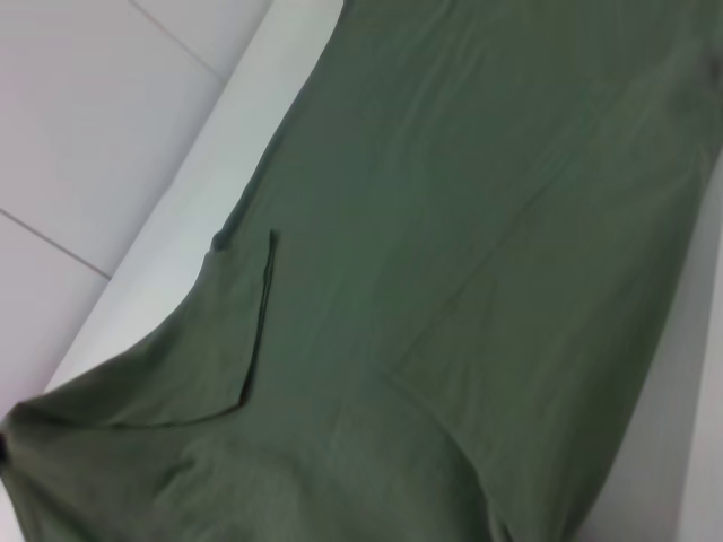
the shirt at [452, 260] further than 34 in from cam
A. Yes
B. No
B. No
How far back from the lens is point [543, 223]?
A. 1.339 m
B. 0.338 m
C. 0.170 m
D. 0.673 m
B. 0.338 m
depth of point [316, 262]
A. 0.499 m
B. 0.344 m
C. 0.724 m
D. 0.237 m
A. 0.499 m
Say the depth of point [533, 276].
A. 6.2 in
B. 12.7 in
B. 12.7 in
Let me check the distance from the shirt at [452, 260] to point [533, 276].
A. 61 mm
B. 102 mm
A. 61 mm
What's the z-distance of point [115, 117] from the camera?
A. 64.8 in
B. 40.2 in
B. 40.2 in
